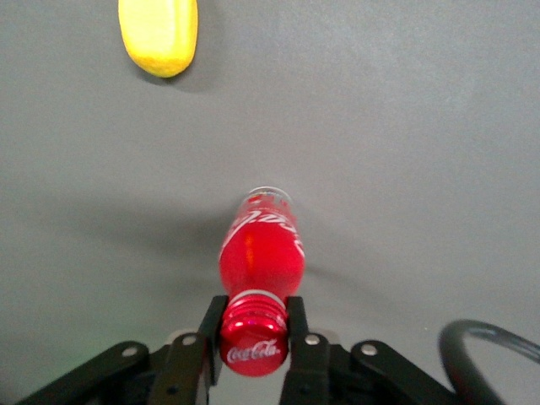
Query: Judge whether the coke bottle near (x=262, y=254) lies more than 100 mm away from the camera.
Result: yep
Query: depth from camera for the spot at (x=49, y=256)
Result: 303 mm
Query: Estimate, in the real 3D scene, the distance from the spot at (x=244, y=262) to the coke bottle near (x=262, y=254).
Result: 10 mm
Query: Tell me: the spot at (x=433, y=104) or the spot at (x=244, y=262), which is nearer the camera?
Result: the spot at (x=244, y=262)
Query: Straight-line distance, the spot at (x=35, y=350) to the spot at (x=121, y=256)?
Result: 141 mm
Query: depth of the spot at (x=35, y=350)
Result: 327 mm
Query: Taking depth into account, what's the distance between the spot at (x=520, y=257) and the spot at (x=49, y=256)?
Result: 454 mm
